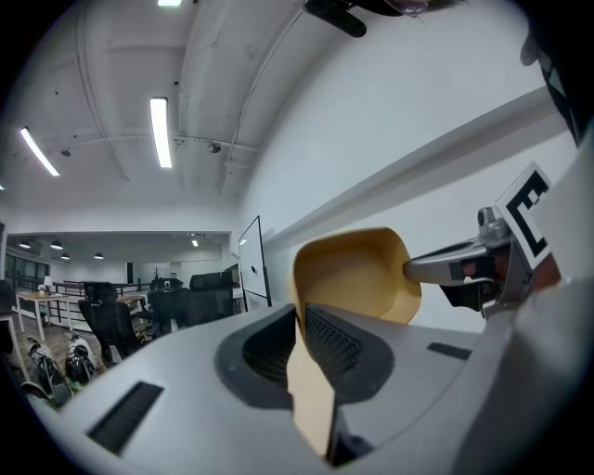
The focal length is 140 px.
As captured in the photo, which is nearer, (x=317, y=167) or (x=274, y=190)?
(x=317, y=167)

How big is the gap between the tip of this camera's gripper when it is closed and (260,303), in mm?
2783

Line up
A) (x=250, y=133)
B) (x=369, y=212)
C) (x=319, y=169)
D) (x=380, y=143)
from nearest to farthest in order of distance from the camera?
(x=380, y=143), (x=369, y=212), (x=319, y=169), (x=250, y=133)

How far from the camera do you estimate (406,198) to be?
64.9 centimetres

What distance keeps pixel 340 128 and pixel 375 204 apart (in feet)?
1.92

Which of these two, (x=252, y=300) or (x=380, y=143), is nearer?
(x=380, y=143)

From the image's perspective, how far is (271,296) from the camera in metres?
2.04

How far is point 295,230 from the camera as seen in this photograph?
59.36 inches

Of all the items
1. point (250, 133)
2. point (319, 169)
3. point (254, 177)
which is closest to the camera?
point (319, 169)

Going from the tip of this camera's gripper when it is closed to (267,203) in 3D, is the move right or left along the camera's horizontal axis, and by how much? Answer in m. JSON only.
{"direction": "left", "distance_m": 0.393}

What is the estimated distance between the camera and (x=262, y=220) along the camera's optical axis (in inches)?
75.51

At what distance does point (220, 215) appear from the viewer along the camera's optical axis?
3.13 metres

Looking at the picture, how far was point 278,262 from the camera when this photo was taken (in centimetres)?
183.8

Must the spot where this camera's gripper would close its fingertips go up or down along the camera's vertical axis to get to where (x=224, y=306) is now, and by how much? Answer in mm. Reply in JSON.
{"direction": "down", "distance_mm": 671}

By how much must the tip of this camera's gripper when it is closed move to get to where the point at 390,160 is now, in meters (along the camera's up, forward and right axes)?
(0.430, 0.446, 0.445)

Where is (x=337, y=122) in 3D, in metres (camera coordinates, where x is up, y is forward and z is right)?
(0.823, 0.819, 0.288)

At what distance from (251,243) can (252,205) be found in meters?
0.82

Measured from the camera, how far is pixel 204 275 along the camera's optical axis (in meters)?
1.28

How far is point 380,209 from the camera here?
771mm

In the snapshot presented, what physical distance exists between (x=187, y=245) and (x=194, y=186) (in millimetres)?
3307

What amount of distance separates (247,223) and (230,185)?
1214 mm

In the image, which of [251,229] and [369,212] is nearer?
[369,212]

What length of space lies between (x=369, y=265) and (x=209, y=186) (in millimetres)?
3882

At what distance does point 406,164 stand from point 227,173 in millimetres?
3026

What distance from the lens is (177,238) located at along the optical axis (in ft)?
15.46

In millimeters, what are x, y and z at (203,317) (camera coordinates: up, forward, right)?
(-795, 1106, -917)

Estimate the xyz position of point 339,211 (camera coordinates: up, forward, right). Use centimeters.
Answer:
(19.1, 102.9, 31.9)
